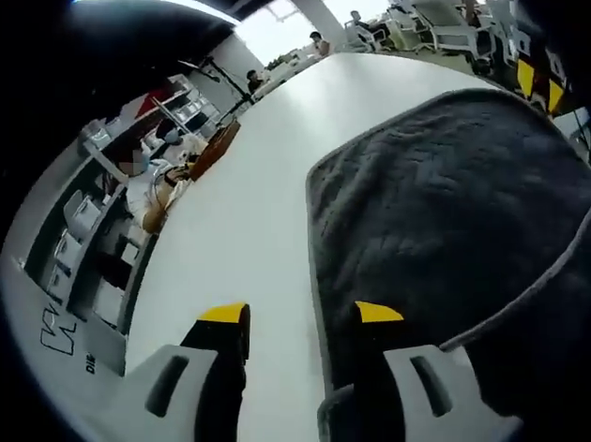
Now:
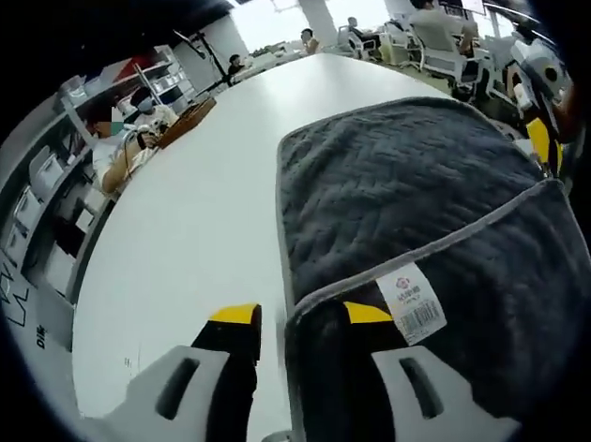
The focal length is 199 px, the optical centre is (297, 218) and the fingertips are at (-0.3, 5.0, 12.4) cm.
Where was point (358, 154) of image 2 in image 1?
[400, 189]
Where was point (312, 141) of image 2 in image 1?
[343, 174]
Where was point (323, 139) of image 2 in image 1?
[355, 168]
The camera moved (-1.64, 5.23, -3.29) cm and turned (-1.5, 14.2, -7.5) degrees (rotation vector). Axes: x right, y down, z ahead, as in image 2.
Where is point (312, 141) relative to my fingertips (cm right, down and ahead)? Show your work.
Match in image 1: (343, 174)
Lens distortion: too large to triangulate
Estimated depth ≈ 25.6 cm
Right of the camera ≈ 2.0 cm
Down from the camera ≈ -10.4 cm
From the fingertips = (right, down, depth) − fingertips = (2.0, -10.4, 25.6) − (-0.3, 5.0, 12.4) = (2.3, -15.4, 13.2) cm
Between the fingers? no
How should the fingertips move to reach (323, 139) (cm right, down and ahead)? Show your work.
Match in image 1: (355, 168)
Lens distortion: too large to triangulate
Estimated depth ≈ 25.2 cm
Right of the camera ≈ 3.4 cm
Down from the camera ≈ -10.7 cm
From the fingertips = (right, down, depth) − fingertips = (3.4, -10.7, 25.2) − (-0.3, 5.0, 12.4) = (3.7, -15.7, 12.8) cm
Between the fingers? no
